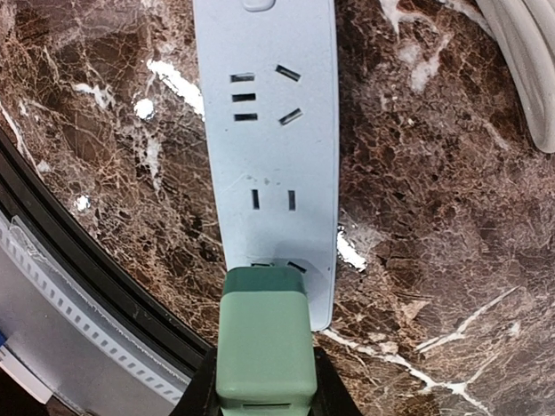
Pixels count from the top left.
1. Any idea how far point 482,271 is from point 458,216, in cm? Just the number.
3.8
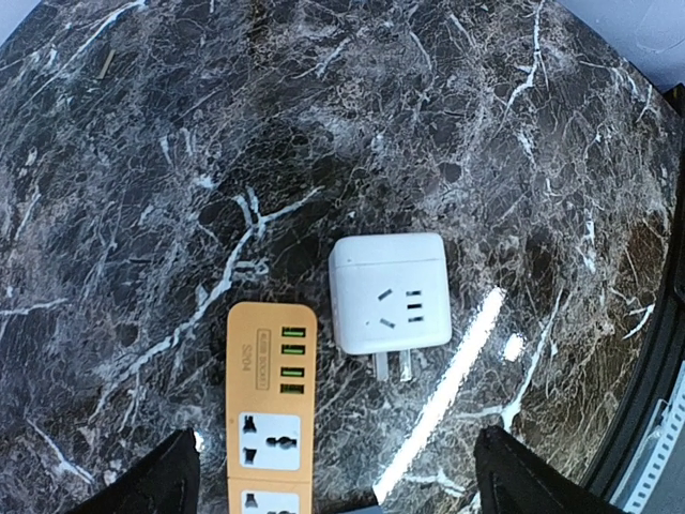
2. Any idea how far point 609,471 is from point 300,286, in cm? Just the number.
32.0
